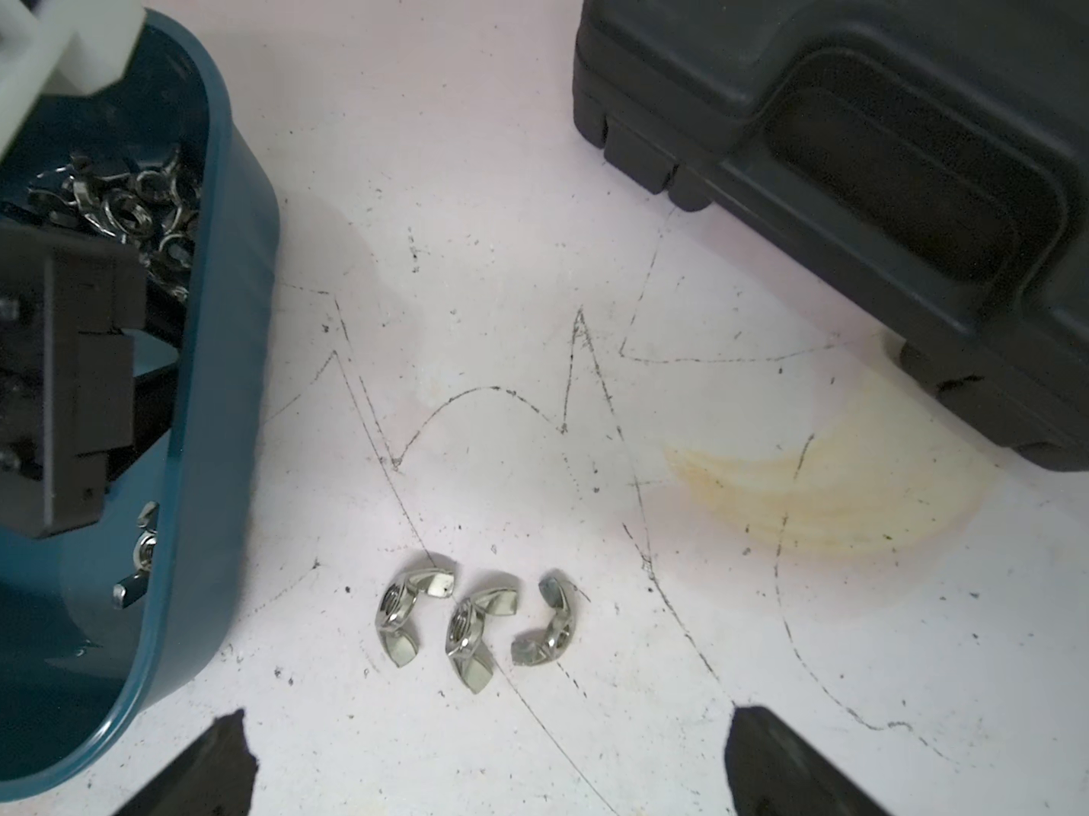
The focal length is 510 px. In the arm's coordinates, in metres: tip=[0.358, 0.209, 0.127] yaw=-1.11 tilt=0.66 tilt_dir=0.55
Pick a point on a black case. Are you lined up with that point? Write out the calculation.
Black case: at (974, 154)
Where the gripper would land if lowered straight down: (508, 641)
Error right in the picture ≈ 0.147 m
Error up in the picture ≈ 0.147 m
Picture right, in the arm's axes = (cos(yaw), sin(yaw)) = (cos(-1.11), sin(-1.11)) = (0.445, -0.896)
Picture up, in the arm's axes = (-sin(yaw), cos(yaw)) = (0.896, 0.445)
Move = error right × picture right + error up × picture up = 0.147 × (0.445, -0.896) + 0.147 × (0.896, 0.445) = (0.197, -0.066) m
New position = tip + move = (0.358, 0.209) + (0.197, -0.066) = (0.555, 0.143) m
Length of the move = √(0.197² + (-0.066)²) = 0.208 m
Lined up (within 0.02 m)? 0.208 ≥ 0.02, so no
